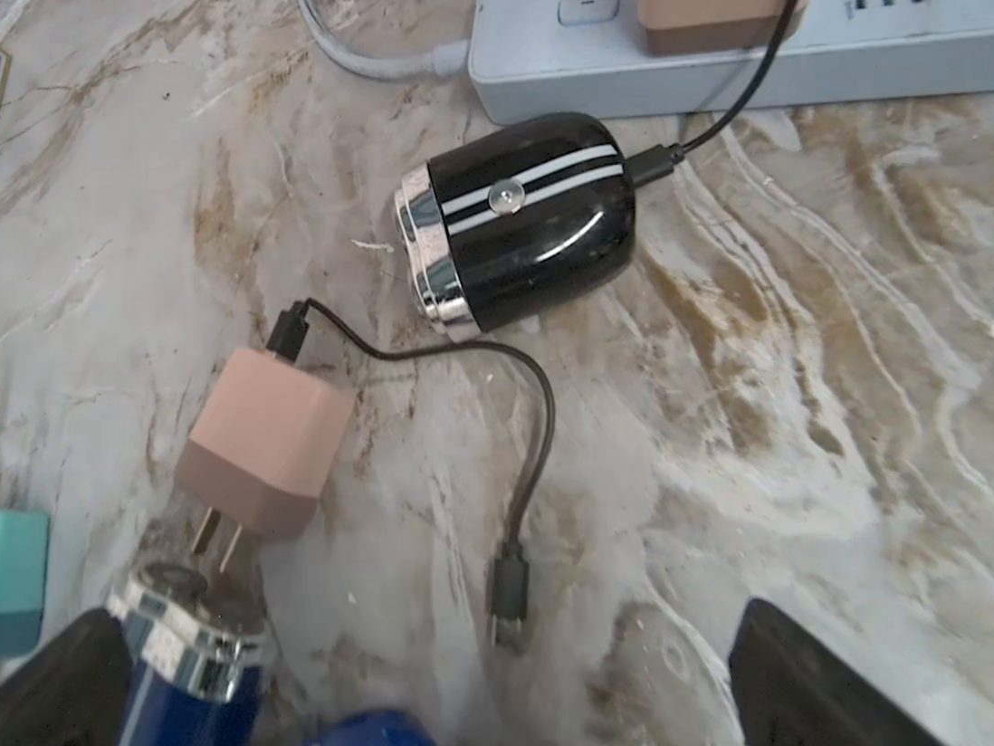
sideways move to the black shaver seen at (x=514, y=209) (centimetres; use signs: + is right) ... +2.4
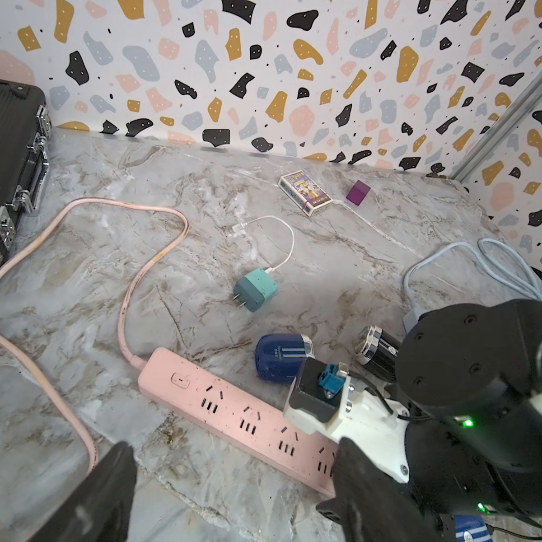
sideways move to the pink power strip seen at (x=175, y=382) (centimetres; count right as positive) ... -5.8
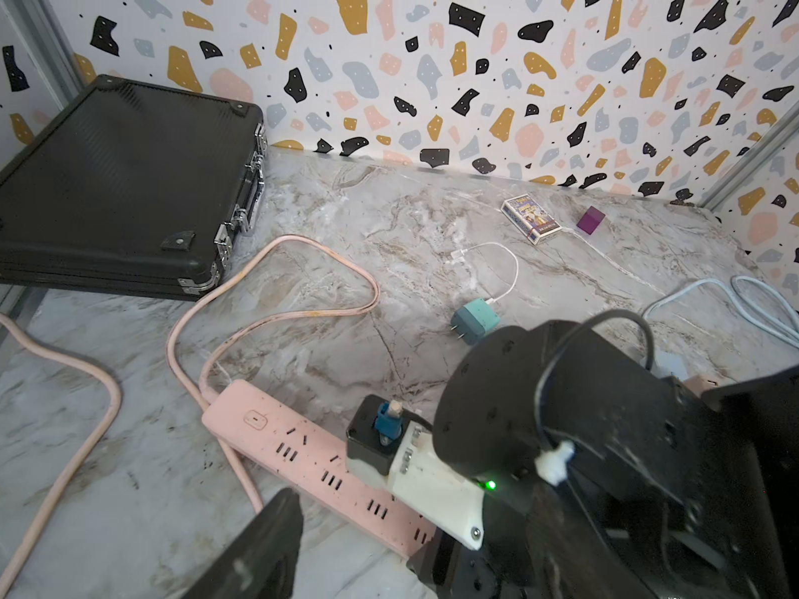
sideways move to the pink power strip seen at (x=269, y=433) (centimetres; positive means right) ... -11.5
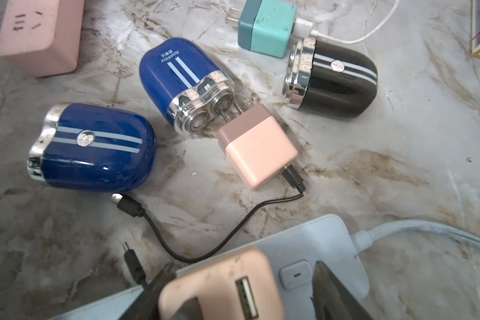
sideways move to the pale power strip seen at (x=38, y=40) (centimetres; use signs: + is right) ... -16.1
